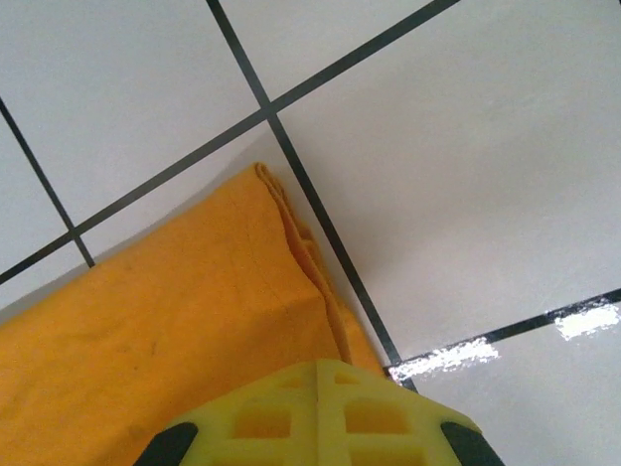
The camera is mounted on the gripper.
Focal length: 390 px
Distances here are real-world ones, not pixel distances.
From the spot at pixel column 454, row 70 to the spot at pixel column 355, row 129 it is 3.4 cm.
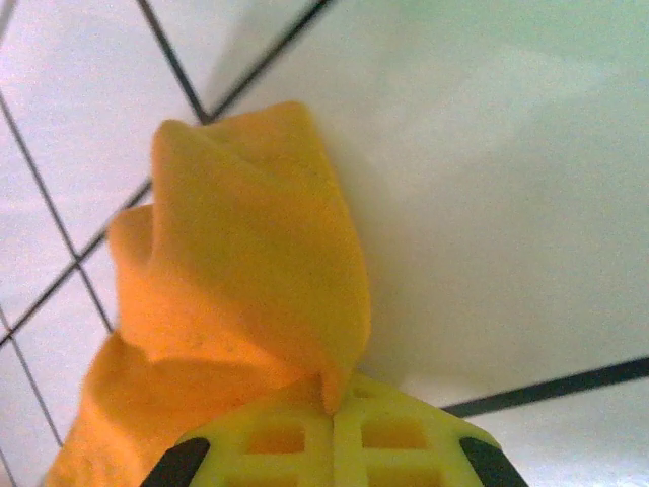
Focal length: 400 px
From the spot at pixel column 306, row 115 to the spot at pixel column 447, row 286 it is 5.4 cm.
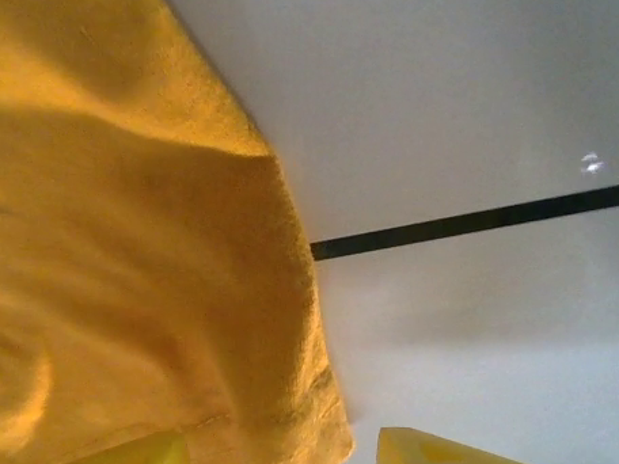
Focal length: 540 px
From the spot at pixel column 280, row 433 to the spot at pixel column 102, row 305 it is 4.6 cm.
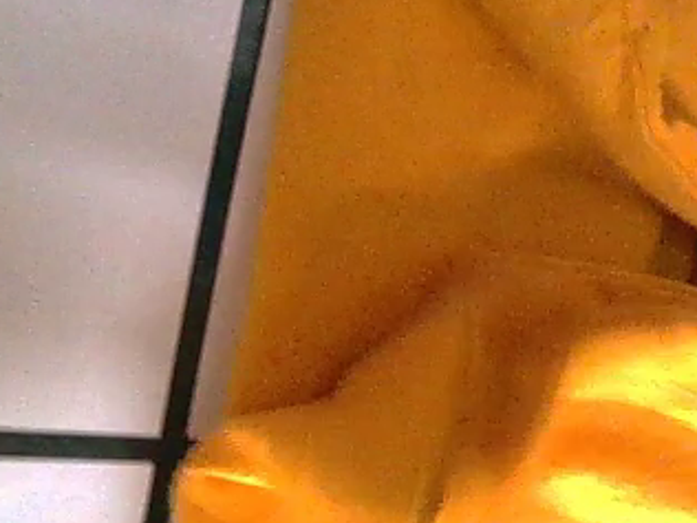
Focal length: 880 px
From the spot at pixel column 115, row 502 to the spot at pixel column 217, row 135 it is 5.2 cm.
